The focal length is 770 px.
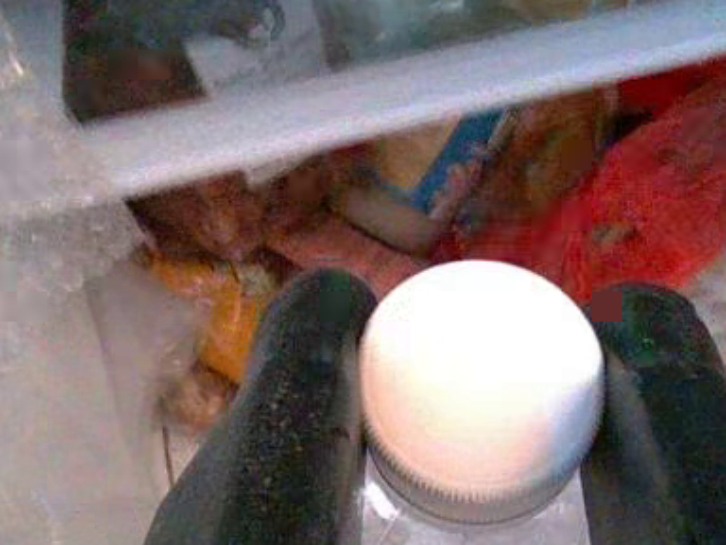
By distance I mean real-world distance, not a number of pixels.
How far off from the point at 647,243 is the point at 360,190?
0.16m

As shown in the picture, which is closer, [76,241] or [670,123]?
[76,241]

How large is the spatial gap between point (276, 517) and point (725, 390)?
4.5 centimetres

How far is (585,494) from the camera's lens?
9.2cm

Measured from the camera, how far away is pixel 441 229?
457 millimetres

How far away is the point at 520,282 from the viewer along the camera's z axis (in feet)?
0.30

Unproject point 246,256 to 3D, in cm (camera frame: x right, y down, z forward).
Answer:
(-6.2, -0.8, 41.9)

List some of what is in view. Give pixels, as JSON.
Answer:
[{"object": "white-capped clear bottle", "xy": [479, 392]}]

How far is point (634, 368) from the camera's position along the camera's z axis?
0.252 ft

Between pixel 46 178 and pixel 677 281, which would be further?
pixel 677 281

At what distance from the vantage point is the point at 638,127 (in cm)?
42.6

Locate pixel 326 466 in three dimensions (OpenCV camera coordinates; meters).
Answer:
(-0.003, 0.017, 0.066)

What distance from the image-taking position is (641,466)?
6.9cm

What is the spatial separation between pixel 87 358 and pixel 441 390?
0.27m

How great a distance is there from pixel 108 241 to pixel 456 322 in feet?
0.69

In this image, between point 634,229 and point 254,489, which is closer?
point 254,489

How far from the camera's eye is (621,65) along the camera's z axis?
0.948 ft

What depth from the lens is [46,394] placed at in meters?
0.28
